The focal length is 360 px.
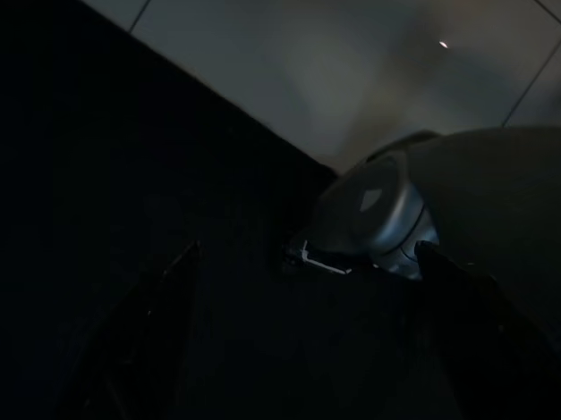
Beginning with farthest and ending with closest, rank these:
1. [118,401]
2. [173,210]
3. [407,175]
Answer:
1. [173,210]
2. [407,175]
3. [118,401]

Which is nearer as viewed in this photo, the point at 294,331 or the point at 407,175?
the point at 407,175

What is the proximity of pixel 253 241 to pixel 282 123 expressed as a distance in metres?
0.19

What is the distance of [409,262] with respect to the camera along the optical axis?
25.7cm

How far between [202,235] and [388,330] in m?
0.34

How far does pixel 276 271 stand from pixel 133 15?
1.408 ft

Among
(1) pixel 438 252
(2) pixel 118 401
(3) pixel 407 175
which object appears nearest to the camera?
(2) pixel 118 401

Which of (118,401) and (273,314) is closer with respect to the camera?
(118,401)

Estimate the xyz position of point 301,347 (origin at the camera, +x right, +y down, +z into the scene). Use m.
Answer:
(0.034, 0.217, 0.564)

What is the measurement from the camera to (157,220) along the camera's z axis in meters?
0.52

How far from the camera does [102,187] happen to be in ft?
1.65

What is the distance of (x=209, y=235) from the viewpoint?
53.0cm

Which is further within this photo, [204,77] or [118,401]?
[204,77]

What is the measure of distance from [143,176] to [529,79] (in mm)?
683

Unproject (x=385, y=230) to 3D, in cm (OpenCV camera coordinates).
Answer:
(7.2, 1.4, 24.7)

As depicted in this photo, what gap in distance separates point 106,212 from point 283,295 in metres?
0.28

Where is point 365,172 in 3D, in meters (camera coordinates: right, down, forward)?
(0.067, -0.029, 0.282)

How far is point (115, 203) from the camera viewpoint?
0.51 meters

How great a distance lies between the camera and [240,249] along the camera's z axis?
0.54 meters

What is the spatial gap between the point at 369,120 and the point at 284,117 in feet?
0.45

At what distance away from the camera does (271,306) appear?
55.2 centimetres

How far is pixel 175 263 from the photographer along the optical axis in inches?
3.48

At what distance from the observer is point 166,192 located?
20.39 inches
